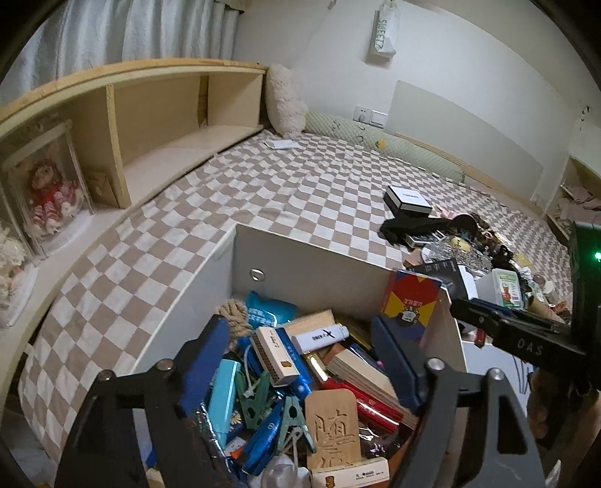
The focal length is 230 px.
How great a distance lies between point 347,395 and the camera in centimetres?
16.3

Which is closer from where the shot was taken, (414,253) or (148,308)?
(148,308)

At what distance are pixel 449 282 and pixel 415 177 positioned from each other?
70.2 cm

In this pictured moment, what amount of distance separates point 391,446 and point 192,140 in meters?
0.92

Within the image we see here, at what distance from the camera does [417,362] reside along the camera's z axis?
70 millimetres

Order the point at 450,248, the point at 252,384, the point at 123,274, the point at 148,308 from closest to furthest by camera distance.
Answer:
the point at 252,384, the point at 148,308, the point at 123,274, the point at 450,248

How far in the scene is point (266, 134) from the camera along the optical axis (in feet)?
2.85

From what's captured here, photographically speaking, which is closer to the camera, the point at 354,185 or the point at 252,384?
the point at 252,384

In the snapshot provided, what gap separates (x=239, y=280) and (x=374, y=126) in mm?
1131

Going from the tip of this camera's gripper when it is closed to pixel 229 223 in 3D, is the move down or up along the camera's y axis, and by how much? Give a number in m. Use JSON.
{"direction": "up", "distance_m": 0.100}

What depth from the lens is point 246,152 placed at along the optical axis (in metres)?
0.68

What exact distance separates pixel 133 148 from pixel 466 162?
155.5 cm

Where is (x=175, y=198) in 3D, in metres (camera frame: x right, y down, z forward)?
(-0.262, -0.128, 0.432)

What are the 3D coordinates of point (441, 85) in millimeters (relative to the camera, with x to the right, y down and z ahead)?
(729, -881, 753)

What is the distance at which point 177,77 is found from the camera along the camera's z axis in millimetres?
551

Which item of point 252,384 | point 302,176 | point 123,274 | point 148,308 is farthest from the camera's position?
point 302,176

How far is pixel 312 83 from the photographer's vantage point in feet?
3.08

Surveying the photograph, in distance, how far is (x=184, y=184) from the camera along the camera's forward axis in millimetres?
473

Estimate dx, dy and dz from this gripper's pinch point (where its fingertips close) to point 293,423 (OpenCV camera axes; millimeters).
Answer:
(-3, 89, 9)

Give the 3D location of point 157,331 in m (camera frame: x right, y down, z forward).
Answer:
(-0.096, 0.050, 0.130)

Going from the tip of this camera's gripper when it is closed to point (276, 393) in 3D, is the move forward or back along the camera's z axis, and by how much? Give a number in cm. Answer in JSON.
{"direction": "forward", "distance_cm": 3.9}

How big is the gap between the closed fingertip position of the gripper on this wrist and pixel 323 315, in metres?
0.14

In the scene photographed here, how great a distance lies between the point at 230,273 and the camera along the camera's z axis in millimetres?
267

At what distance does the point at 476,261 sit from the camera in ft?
1.32

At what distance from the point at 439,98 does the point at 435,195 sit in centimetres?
61.5

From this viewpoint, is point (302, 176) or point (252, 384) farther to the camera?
point (302, 176)

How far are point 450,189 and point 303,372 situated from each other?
1.03 m
